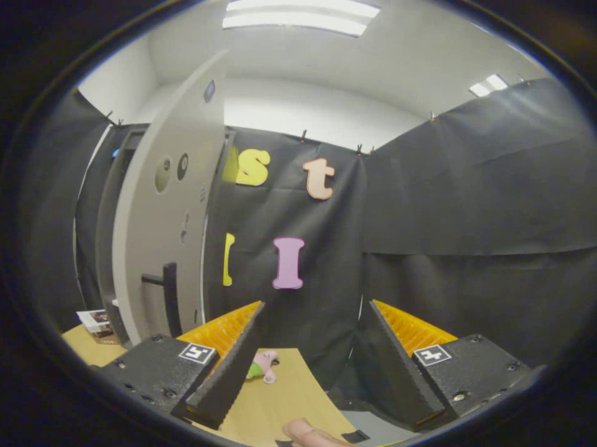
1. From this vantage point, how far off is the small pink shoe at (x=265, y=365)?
0.625 m
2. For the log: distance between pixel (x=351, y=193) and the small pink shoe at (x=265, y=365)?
1.241 m
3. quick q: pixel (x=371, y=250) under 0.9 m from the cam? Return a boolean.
False
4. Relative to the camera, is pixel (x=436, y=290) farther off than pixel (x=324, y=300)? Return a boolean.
False
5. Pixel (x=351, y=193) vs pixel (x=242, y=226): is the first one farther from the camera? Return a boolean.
True
